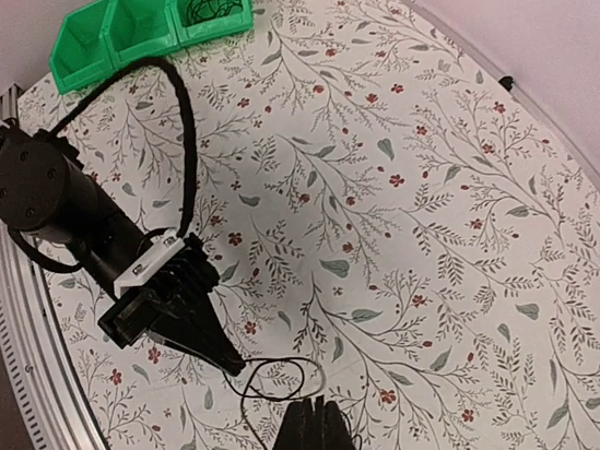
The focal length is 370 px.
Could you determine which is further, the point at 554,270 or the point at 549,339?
the point at 554,270

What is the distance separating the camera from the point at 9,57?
0.575 m

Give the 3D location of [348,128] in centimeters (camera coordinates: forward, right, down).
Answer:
(46.1, 6.1, -12.3)

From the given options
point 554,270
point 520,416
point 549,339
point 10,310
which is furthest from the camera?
point 10,310

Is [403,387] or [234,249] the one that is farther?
[234,249]

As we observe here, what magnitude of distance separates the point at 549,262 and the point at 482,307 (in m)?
0.104

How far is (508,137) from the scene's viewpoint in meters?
0.428

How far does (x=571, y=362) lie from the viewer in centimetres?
32.5

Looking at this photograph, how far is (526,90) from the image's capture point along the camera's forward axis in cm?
45.6

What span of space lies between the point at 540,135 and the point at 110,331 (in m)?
0.531

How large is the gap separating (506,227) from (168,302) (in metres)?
0.373

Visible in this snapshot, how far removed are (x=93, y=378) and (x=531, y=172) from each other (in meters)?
0.611

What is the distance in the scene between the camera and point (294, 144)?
1.518 ft

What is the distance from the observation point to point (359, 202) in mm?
424

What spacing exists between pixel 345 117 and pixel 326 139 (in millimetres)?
42

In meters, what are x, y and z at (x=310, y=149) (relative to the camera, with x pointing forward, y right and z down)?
(0.457, 0.013, -0.094)

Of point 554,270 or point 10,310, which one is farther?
point 10,310

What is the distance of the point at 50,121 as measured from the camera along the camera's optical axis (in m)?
0.556

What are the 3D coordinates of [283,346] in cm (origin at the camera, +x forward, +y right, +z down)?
(38.1, -1.8, 12.9)

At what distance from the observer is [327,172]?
443 mm

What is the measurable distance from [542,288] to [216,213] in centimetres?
39.6

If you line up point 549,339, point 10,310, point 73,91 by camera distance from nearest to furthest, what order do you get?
point 549,339 → point 10,310 → point 73,91

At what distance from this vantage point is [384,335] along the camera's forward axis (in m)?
0.370
